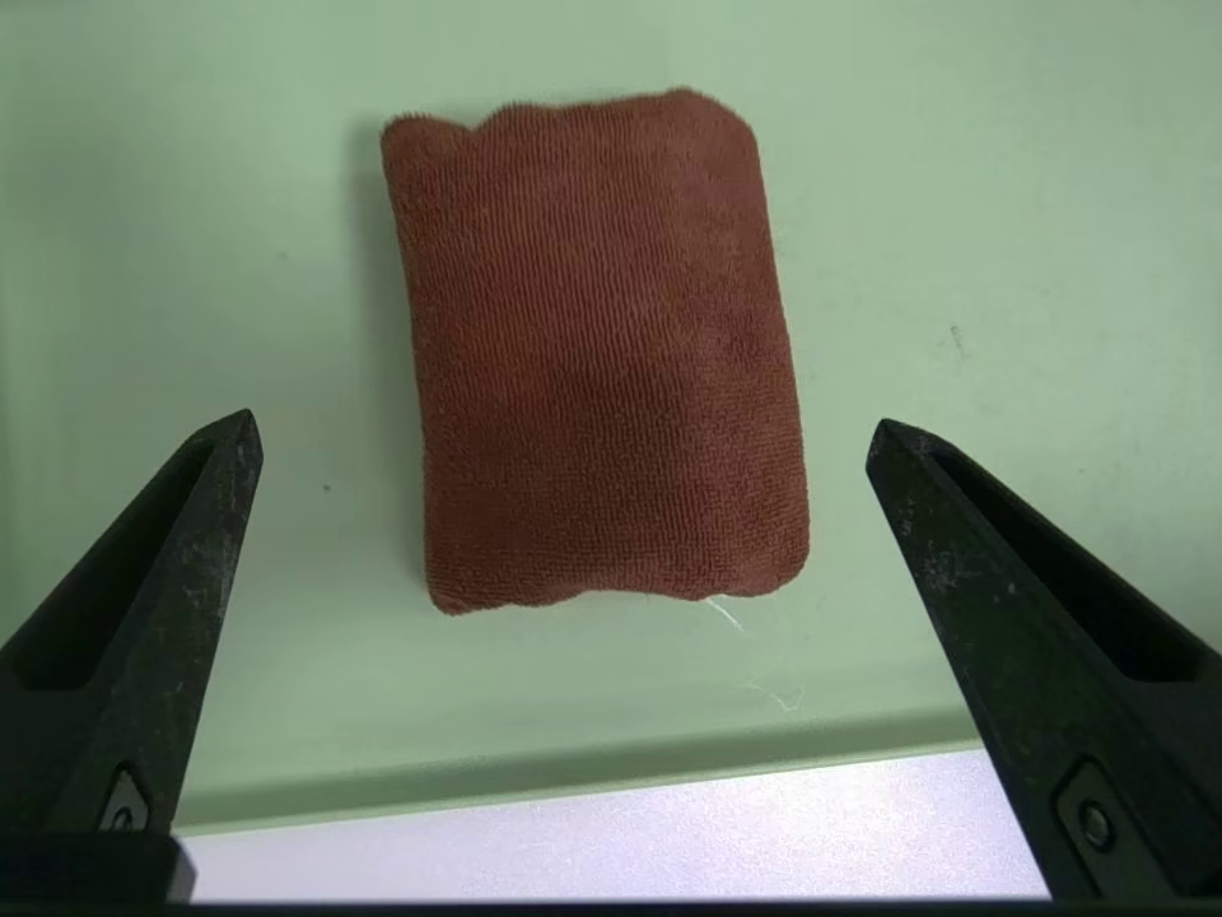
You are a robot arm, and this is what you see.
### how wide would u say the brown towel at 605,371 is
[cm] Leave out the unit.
8.6

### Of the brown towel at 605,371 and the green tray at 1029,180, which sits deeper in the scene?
green tray

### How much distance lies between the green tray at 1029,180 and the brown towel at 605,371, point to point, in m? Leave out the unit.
0.155

